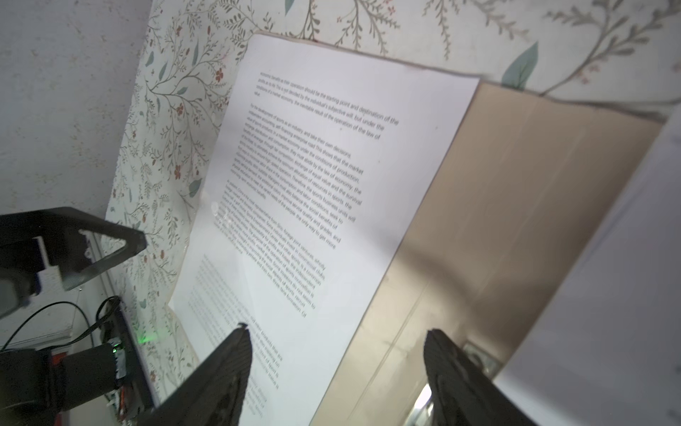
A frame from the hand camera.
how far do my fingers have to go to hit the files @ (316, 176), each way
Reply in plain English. Approximately 0.014 metres left, 0.028 metres up and 0.103 metres forward.
